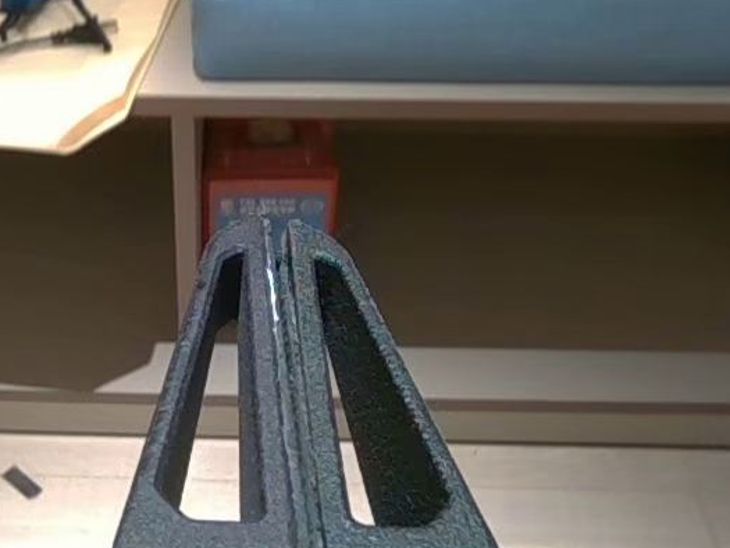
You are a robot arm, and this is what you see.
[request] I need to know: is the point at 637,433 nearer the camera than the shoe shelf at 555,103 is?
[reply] Nope
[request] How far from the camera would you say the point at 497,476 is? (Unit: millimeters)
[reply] I'd say 959 mm.
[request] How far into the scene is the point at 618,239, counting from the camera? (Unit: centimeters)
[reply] About 114 cm.
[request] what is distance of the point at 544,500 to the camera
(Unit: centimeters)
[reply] About 94 cm from the camera.
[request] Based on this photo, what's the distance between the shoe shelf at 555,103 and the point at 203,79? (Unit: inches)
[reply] It's about 11 in.
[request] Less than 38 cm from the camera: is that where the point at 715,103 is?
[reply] Nope
